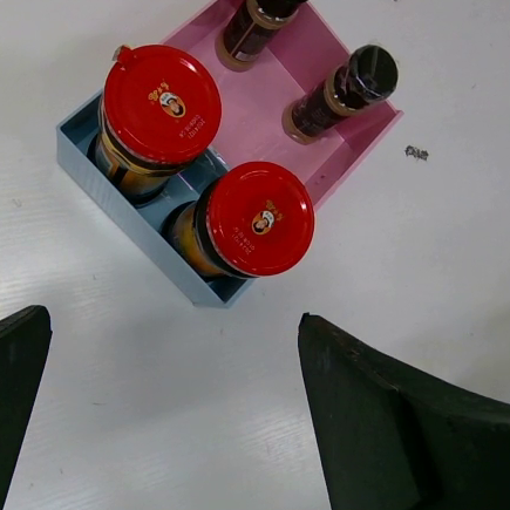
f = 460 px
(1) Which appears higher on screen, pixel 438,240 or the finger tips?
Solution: In the 2D image, pixel 438,240 appears higher than the finger tips.
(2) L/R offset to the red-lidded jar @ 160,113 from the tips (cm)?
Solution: The left-right offset of the red-lidded jar @ 160,113 with respect to the end effector is 1.1 centimetres left.
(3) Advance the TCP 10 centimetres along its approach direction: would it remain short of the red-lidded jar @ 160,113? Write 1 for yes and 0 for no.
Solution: 1
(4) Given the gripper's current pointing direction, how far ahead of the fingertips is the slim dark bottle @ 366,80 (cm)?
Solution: Only counting the approach direction, the slim dark bottle @ 366,80 is forward of the fingertip plane by 22.9 centimetres.
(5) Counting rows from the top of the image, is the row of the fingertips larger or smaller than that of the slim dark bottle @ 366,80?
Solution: The row number is larger for the fingertips.
